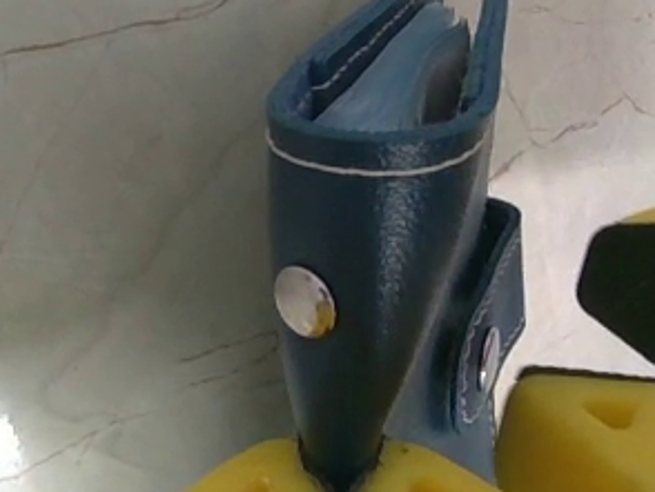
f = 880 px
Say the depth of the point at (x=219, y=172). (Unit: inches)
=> 4.9
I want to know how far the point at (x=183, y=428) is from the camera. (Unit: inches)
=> 5.2
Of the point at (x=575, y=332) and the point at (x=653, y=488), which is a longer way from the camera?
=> point at (x=575, y=332)
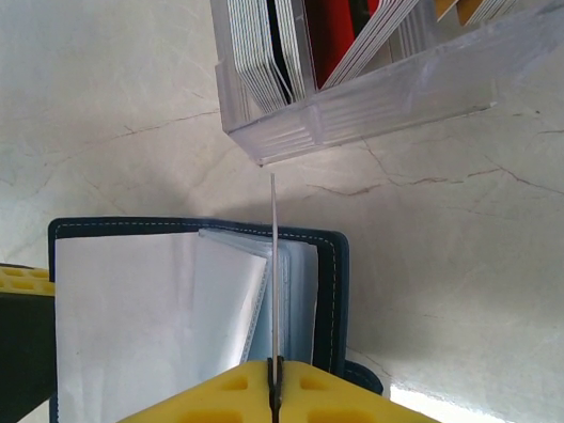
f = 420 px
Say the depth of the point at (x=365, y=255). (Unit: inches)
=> 6.3
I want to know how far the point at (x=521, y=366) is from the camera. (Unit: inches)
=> 5.4
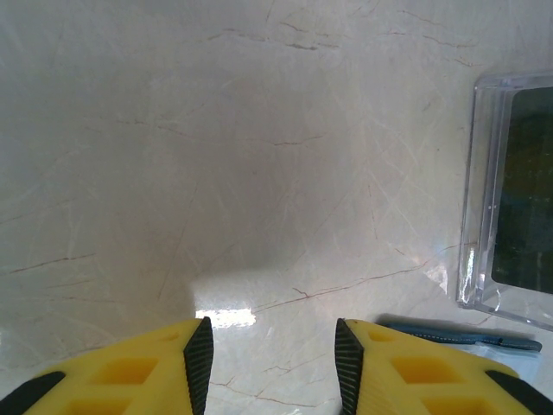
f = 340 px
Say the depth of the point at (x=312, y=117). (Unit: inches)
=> 4.1
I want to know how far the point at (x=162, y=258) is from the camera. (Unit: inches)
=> 3.6
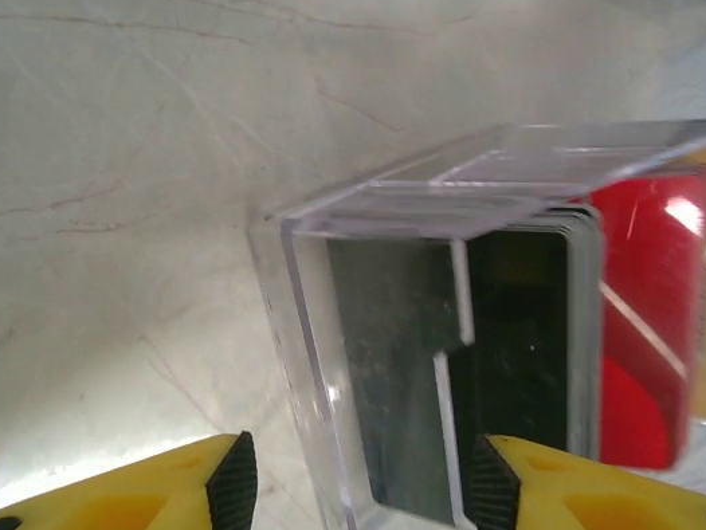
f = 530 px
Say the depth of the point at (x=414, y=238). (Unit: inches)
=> 4.0
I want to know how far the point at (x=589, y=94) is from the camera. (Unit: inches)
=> 7.7
